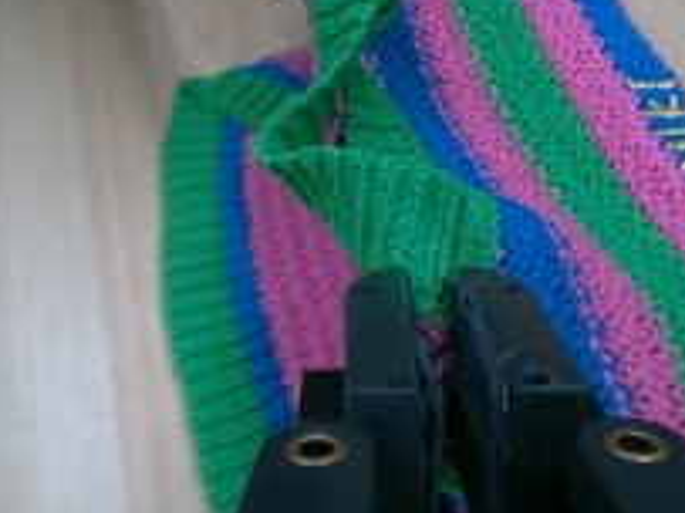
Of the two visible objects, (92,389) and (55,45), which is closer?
(92,389)

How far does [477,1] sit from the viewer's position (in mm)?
227

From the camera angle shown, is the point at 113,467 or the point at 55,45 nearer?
the point at 113,467

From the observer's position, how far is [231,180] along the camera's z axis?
0.204 meters

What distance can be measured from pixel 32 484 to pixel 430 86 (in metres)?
0.142

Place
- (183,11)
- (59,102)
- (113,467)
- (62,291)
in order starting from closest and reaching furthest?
(113,467) → (62,291) → (59,102) → (183,11)

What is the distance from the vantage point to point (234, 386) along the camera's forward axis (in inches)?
6.66

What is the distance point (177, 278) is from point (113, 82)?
0.261 feet

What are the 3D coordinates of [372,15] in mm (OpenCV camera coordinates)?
(7, -52, 160)

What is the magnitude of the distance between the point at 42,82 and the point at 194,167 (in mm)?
66

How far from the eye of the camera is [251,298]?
0.182 meters

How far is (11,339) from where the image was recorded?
0.597 feet

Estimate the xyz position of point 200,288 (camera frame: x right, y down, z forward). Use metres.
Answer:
(-0.035, 0.008, 0.186)

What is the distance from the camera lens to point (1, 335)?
0.599 feet

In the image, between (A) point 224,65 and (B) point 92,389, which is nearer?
(B) point 92,389

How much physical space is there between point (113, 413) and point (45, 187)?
0.075 m

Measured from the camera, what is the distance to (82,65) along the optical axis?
23.8 centimetres

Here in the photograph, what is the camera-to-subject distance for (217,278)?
0.613ft

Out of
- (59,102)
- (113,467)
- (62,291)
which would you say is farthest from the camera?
(59,102)

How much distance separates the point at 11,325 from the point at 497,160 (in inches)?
5.11

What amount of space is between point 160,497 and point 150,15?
16.3 centimetres

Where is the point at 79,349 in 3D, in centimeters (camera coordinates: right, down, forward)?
(-6.3, 2.3, 17.9)

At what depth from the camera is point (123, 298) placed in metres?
0.187
